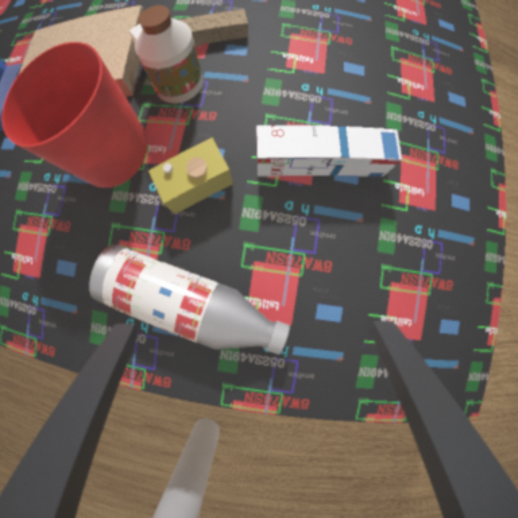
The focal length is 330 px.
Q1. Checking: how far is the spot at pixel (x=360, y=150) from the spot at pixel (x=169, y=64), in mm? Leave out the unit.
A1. 208

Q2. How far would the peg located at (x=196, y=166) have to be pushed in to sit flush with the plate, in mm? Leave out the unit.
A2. 7

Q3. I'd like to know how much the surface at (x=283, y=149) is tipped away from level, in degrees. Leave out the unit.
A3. 1

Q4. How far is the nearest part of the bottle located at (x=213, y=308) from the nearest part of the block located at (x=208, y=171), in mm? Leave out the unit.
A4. 52

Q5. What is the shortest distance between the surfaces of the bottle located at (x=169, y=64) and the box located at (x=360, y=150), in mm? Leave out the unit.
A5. 104

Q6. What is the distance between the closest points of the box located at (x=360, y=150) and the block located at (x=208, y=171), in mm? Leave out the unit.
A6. 28

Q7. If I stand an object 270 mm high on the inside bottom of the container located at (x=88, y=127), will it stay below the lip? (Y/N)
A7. N

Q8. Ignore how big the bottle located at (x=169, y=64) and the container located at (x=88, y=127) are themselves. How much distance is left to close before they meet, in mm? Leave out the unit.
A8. 36

